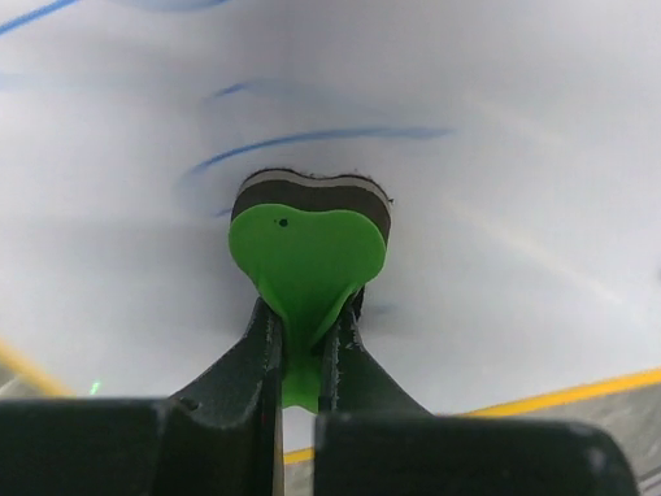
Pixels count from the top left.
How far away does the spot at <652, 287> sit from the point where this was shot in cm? approx. 13.4 cm
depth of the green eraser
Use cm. approx. 11.5 cm
